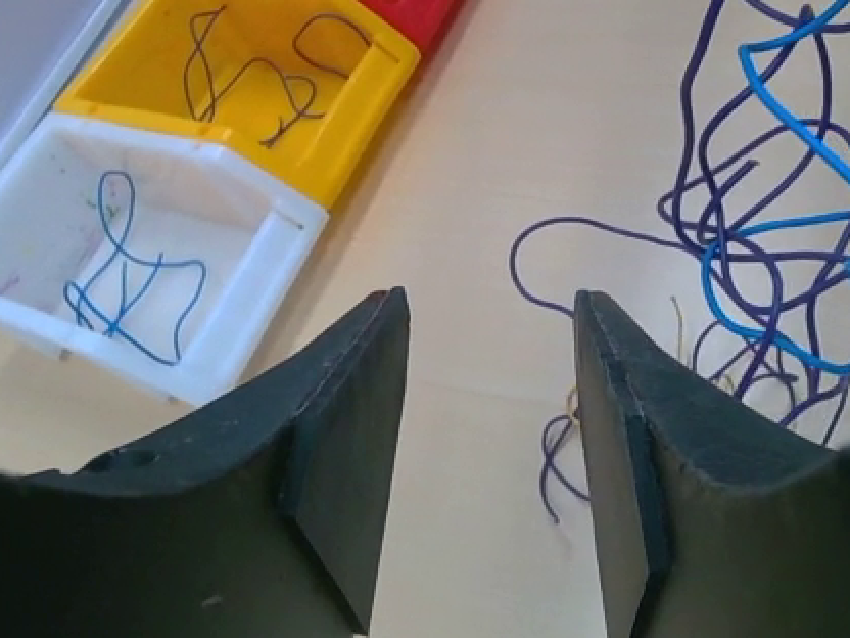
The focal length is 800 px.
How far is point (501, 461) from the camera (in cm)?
36.6
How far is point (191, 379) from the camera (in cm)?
38.1
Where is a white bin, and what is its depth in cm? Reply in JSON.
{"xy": [29, 240], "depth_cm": 45.9}
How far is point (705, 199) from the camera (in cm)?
41.4
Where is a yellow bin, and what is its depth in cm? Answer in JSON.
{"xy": [282, 72], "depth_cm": 54.5}
